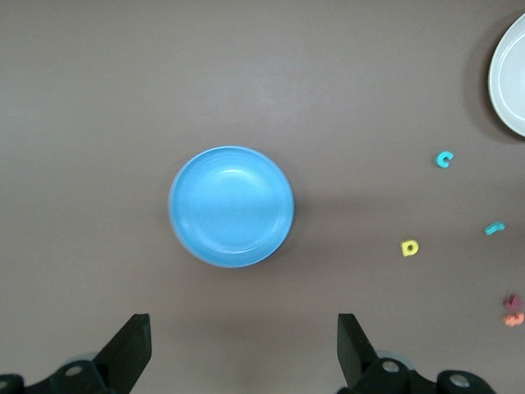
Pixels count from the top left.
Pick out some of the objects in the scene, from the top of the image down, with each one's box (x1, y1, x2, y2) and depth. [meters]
1. blue plate: [168, 146, 294, 268]; 0.527 m
2. small teal plastic piece: [436, 151, 454, 168]; 0.502 m
3. small teal plastic piece: [485, 222, 505, 236]; 0.517 m

